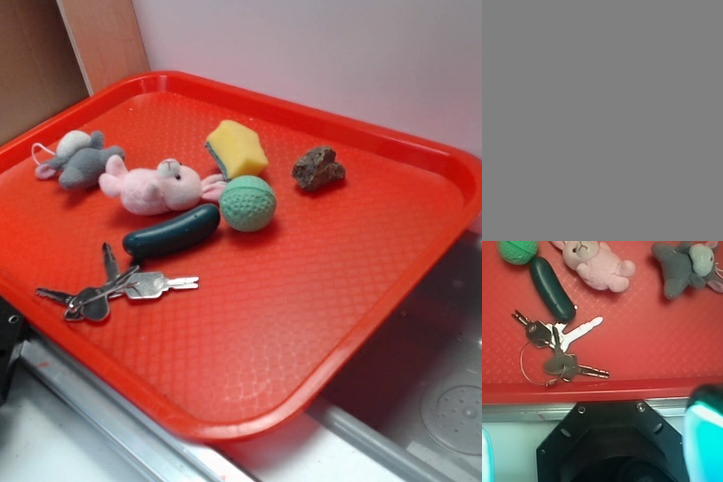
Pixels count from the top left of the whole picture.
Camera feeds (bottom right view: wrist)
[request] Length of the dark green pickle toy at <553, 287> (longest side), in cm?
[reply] Estimated 7.5cm.
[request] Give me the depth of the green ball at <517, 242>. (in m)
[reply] Close to 0.267m.
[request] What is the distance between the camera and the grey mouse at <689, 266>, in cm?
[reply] 27.7cm.
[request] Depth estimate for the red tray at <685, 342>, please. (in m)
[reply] 0.287m.
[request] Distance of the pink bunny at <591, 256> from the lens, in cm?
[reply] Maybe 26.3cm.
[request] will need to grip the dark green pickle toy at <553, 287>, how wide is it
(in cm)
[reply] Maybe 2.3cm.
